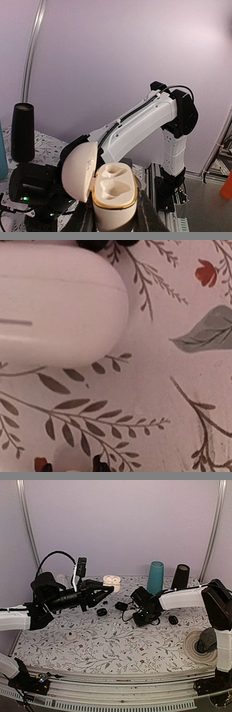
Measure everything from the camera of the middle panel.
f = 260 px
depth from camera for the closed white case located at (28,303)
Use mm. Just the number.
71

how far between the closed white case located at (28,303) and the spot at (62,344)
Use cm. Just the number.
1.6

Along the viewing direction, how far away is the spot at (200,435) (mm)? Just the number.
108

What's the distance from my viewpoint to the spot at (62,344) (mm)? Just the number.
76

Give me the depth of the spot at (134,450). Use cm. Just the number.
10.3

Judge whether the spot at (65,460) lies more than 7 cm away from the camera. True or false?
True

